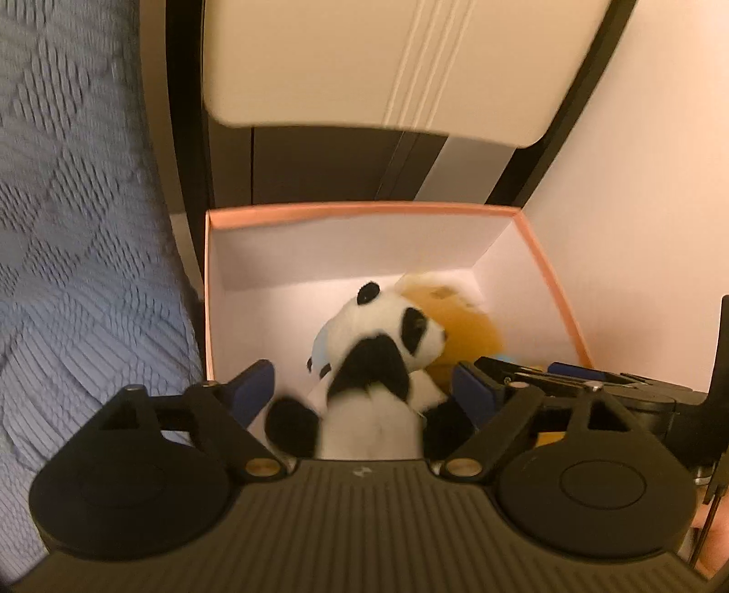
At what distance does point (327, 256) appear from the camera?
30.2 cm

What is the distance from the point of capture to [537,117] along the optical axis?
241 mm

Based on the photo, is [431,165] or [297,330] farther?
[431,165]

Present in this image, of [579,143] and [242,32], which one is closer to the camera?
[242,32]

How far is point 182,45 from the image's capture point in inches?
5.24

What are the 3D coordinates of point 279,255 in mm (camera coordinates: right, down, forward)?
(-76, -36, 280)

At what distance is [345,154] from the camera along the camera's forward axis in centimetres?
71.7

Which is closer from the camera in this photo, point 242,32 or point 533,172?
point 242,32

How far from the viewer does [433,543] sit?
4.3 cm

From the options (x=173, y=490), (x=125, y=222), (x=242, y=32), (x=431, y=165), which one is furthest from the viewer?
(x=431, y=165)

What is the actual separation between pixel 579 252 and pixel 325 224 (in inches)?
13.11

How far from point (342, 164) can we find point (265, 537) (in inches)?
30.72

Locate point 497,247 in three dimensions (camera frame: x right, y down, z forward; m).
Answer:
(0.137, -0.054, 0.344)

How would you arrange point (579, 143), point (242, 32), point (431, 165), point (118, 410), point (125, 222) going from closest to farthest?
point (118, 410), point (242, 32), point (125, 222), point (579, 143), point (431, 165)

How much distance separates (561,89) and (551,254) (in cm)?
26.3

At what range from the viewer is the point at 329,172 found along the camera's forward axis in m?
0.755

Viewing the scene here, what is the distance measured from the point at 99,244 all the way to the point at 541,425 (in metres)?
0.313

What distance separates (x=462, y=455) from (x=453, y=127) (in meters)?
0.243

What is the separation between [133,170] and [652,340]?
1.684ft

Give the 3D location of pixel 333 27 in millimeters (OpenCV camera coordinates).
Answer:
(-20, -154, 148)

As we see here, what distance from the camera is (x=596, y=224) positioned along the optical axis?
35.2cm

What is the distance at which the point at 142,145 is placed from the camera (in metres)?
0.170

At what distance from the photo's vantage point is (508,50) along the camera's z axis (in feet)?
0.592
